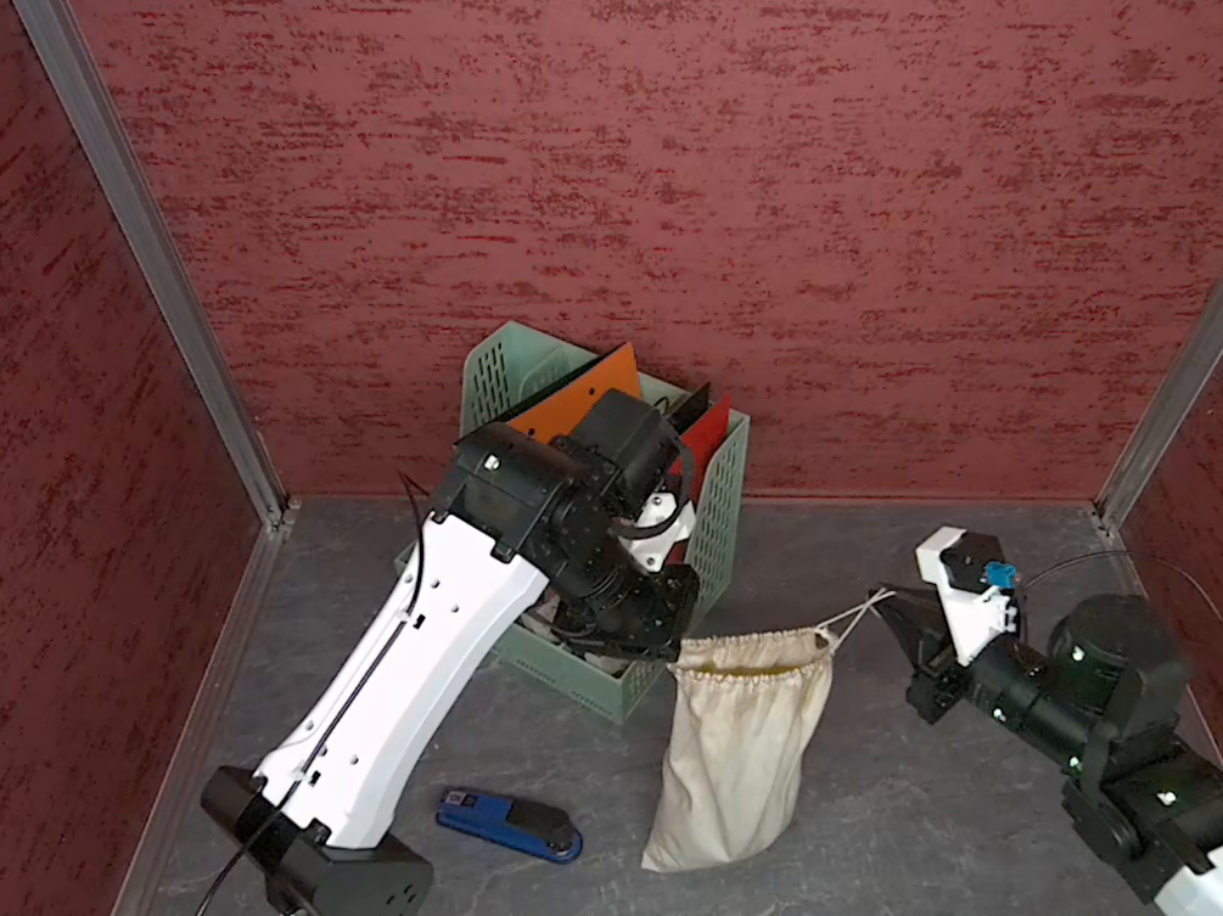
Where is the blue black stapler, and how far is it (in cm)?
(551, 832), 88.9 cm
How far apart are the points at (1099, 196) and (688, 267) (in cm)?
43.8
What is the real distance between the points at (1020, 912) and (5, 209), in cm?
113.8
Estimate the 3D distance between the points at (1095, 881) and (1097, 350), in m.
0.62
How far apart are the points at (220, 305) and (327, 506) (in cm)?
30.3
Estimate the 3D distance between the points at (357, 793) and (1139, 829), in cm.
44.4
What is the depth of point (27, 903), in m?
0.79
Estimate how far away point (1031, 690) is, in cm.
59.4
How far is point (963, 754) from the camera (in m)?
0.99
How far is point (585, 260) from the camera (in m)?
0.98
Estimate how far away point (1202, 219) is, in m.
0.95
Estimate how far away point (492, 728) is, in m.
1.01
